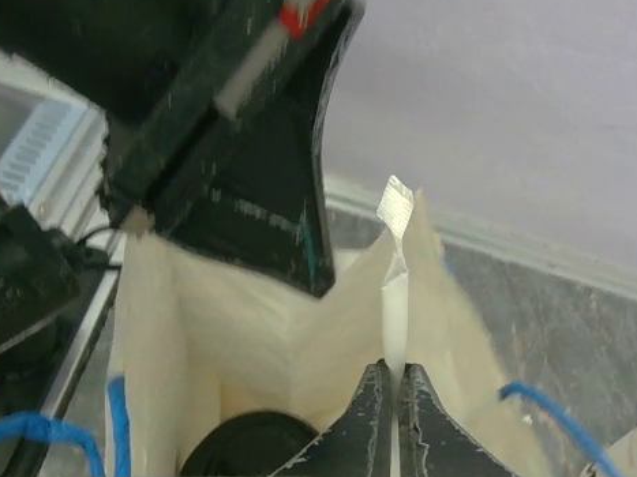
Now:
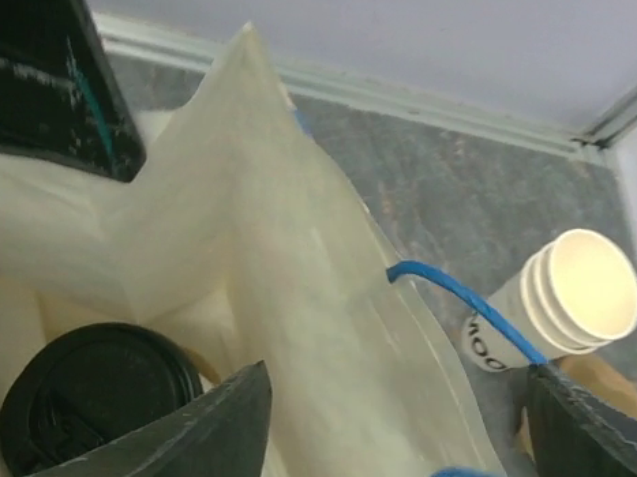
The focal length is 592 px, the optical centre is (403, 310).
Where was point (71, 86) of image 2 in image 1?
[299, 229]
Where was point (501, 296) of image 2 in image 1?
[621, 446]
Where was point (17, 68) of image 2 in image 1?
[271, 218]
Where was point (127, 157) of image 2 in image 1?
[323, 282]
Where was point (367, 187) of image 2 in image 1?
[501, 328]
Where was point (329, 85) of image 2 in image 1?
[477, 236]
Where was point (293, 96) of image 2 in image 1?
[445, 244]
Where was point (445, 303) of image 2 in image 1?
[563, 442]
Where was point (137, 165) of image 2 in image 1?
[327, 288]
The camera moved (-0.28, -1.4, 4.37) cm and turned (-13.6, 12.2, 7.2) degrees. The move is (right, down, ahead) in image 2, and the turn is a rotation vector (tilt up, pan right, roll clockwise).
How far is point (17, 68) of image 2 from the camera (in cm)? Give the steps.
Match in image 1: (271, 218)
Lens distortion: small
Without the rotation = (271, 218) rotated by (13.6, -12.2, -7.2) degrees = (93, 81)
Shift in x = 93 - 17 = 76 px
Pixels from centre = 93 - 403 = -310 px
Depth = (focal length * move right - pixels from centre * move ahead) / shift = (592 * (-0.28) - (-310) * 4.37) / 76 = (-165.76 - (-1354.7)) / 76 = 1188.94 / 76 = 15.6 cm
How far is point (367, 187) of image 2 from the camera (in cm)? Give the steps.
Match in image 1: (501, 328)
Lens distortion: small
Without the rotation = (501, 328) rotated by (13.6, -12.2, -7.2) degrees = (367, 182)
Shift in y = 182 - 187 = -5 px, too small to triangulate
Depth by eye ~ 55.4 cm
